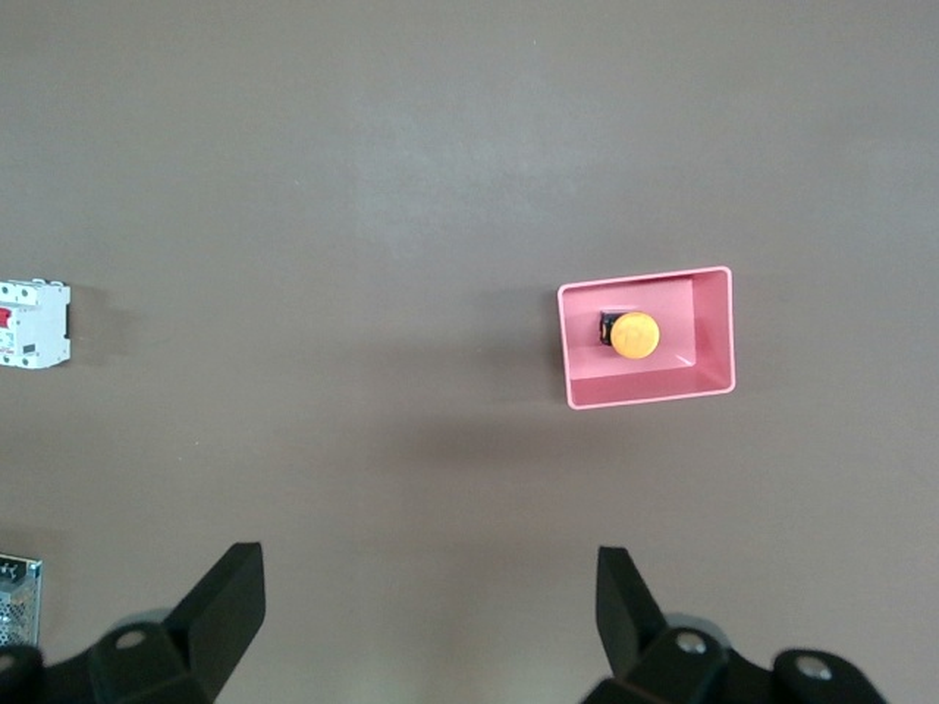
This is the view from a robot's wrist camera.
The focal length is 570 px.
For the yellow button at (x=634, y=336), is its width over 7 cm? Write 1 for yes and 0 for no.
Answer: 0
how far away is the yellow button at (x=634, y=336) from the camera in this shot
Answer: It's 46.5 cm away.
